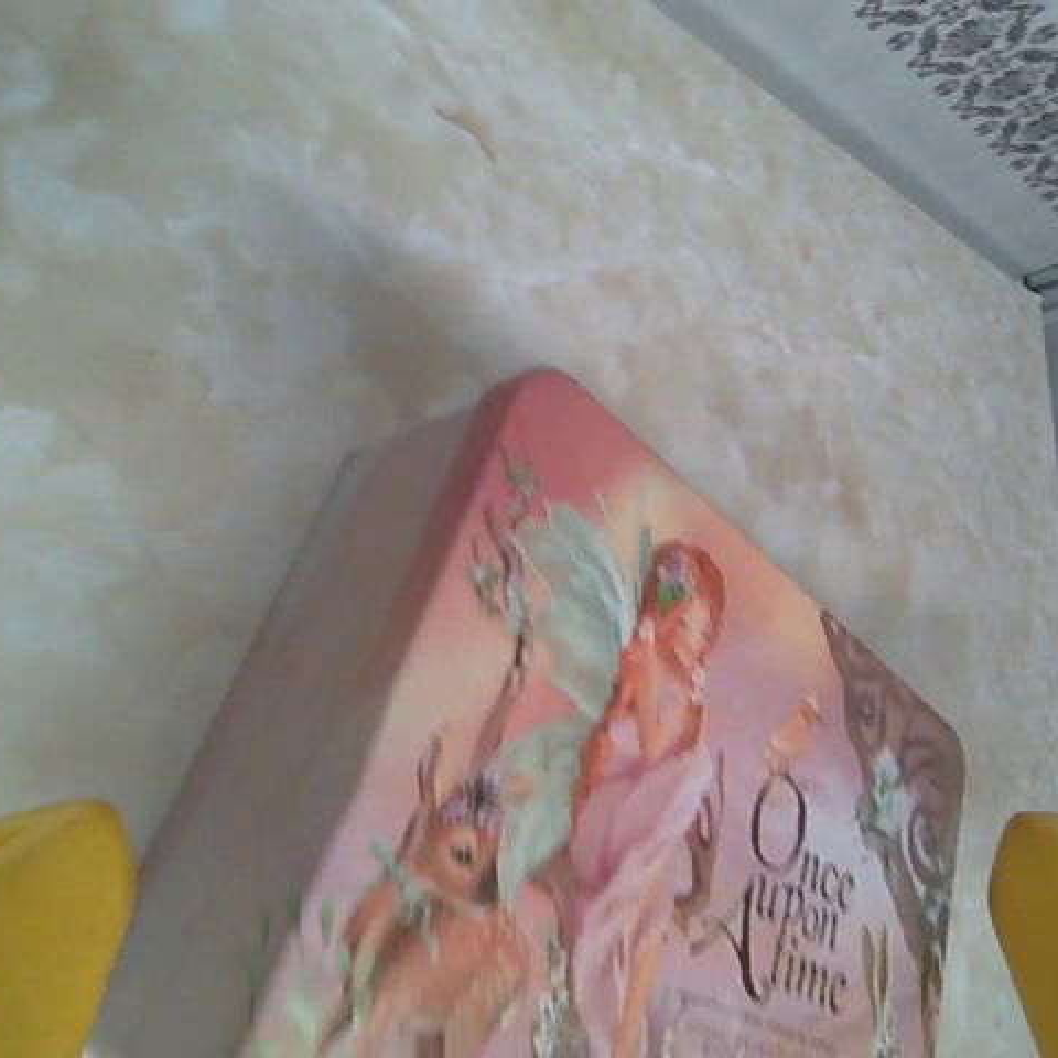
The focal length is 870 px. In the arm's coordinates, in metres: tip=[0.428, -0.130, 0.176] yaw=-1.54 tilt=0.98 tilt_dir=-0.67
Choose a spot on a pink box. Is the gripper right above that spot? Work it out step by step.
Pink box: at (552, 781)
Where the gripper would land: (96, 786)
Offset right in the image ≈ 0.068 m
Offset up in the image ≈ 0.003 m
Image right, in the arm's axes = (cos(yaw), sin(yaw)) = (cos(-1.54), sin(-1.54)) = (0.031, -1.000)
Image up, in the arm's axes = (-sin(yaw), cos(yaw)) = (1.000, 0.031)
Move = offset right × image right + offset up × image up = 0.068 × (0.031, -1.000) + 0.003 × (1.000, 0.031) = (0.005, -0.068) m
Target = tip + move = (0.428, -0.130) + (0.005, -0.068) = (0.433, -0.198) m
Distance to move = √(0.005² + (-0.068)²) = 0.068 m
Lined up (within 0.02 m)? 0.068 ≥ 0.02, so no
